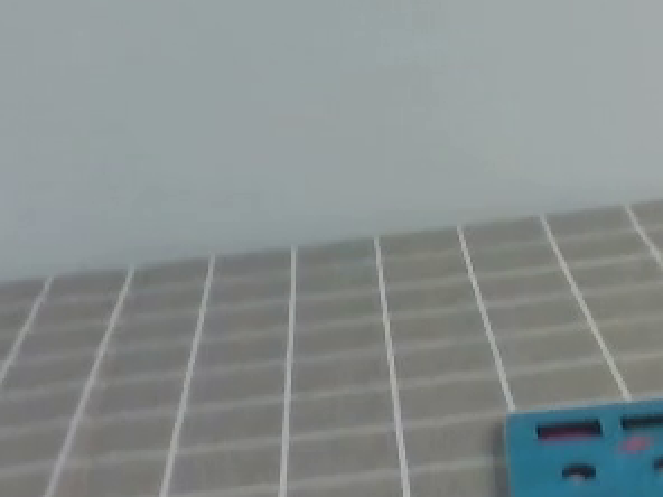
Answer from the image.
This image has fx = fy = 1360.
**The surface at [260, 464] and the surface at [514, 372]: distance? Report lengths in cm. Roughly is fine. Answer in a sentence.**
The vector from the surface at [260, 464] to the surface at [514, 372] has a length of 12 centimeters.

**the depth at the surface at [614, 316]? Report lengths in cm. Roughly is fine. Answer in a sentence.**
The surface at [614, 316] appears at a camera distance of 64 centimeters.

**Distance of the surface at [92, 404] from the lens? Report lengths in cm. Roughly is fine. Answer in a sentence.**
Looking through the camera, the surface at [92, 404] is about 64 centimeters away.

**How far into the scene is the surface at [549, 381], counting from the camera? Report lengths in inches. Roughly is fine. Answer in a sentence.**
From the lens, the surface at [549, 381] is about 23 inches away.

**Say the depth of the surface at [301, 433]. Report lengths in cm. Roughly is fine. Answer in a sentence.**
The camera sees the surface at [301, 433] at a depth of 58 centimeters.

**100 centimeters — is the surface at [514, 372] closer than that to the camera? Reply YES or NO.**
YES

